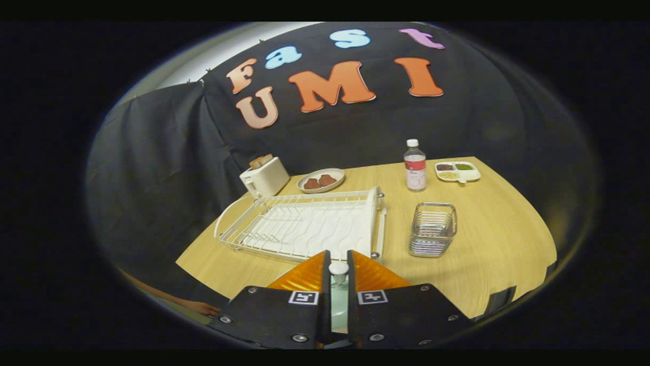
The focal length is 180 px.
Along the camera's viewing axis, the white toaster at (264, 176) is 26.7 inches out.
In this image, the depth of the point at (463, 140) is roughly 23.3 inches.
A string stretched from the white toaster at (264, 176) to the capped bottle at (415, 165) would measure 21.5 inches.
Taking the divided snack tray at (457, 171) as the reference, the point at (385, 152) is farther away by 11.9 inches.
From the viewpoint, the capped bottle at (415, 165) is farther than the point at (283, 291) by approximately 14.0 inches.
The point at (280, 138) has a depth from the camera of 36.3 inches.
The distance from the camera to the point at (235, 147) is 41.7 inches.
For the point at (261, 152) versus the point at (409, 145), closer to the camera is the point at (409, 145).
